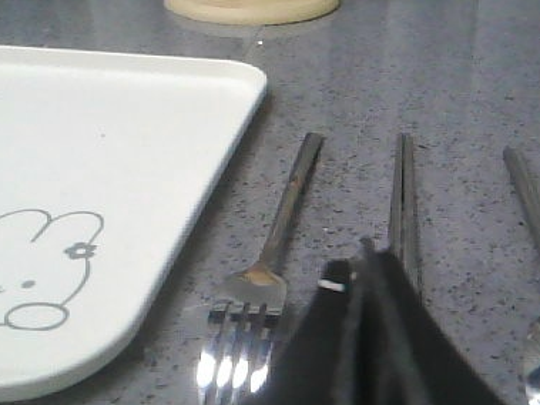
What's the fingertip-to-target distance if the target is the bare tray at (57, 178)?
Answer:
251 mm
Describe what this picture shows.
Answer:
A white tray with a line-drawn cartoon face lies on a speckled grey surface beside a metal fork and other slender utensils, with a blurry dark gripper in the foreground.
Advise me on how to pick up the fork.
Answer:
Grip it across the middle of its narrow handle and lift it gently, keeping clear of the tines.
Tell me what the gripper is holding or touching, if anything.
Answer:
Nothing that can be seen.
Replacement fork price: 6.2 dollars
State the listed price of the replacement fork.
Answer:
The replacement fork is listed at 6.2 dollars.
